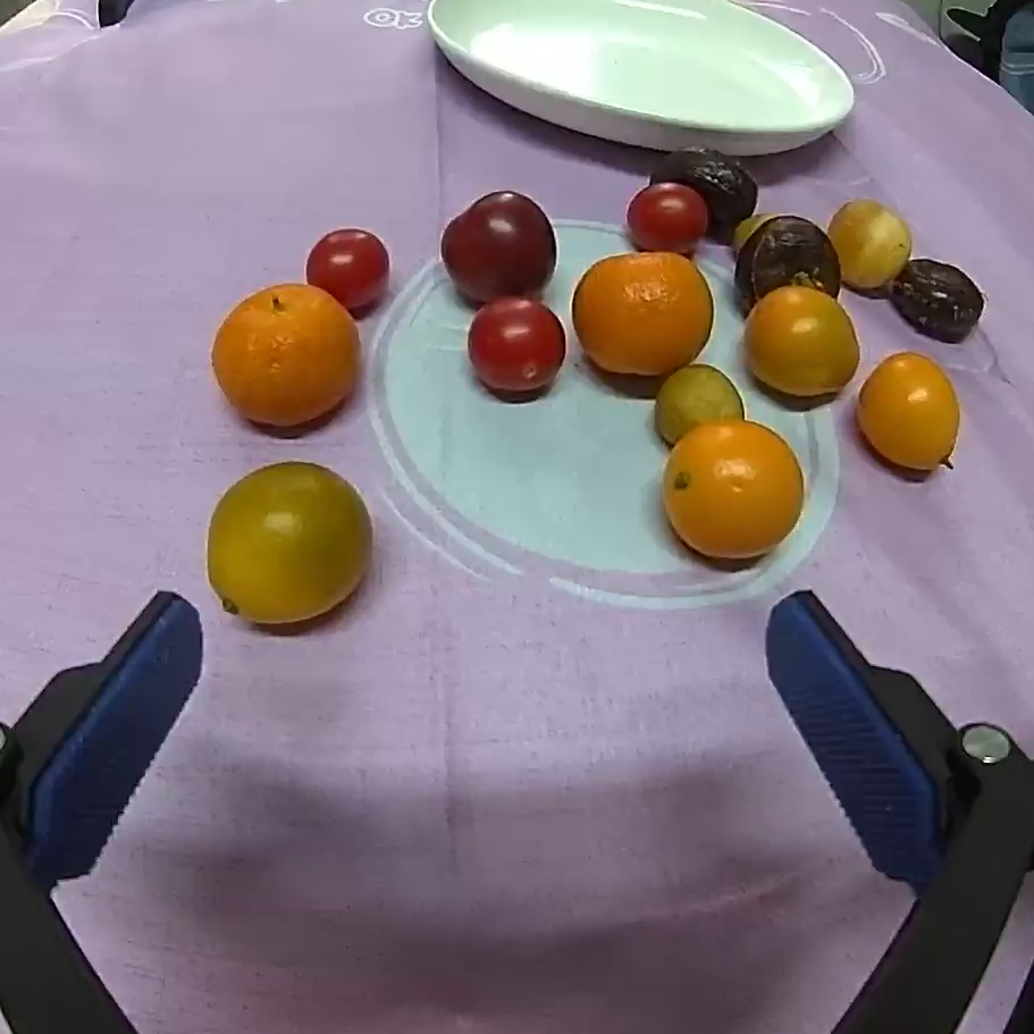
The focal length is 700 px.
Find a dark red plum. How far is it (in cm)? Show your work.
Position in the image: (497, 244)
Edge pixels: (440, 253), (554, 238)
Apparent size = sqrt((554 - 440)^2 + (253 - 238)^2) = 115 px
Real size ≈ 3.7 cm
Depth = focal length * real size / apparent size = 700 * 3.7 / 115 = 22.5 cm
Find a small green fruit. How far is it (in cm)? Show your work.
Position in the image: (696, 401)
Edge pixels: (653, 416), (734, 384)
Apparent size = sqrt((734 - 653)^2 + (416 - 384)^2) = 87 px
Real size ≈ 2.6 cm
Depth = focal length * real size / apparent size = 700 * 2.6 / 87 = 20.9 cm
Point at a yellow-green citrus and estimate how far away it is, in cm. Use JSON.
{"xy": [287, 540], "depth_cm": 14.5}
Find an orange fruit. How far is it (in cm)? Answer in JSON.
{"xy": [734, 487], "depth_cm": 16.2}
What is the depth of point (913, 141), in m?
0.376
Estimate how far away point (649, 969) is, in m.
0.110
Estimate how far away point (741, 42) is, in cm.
38.4
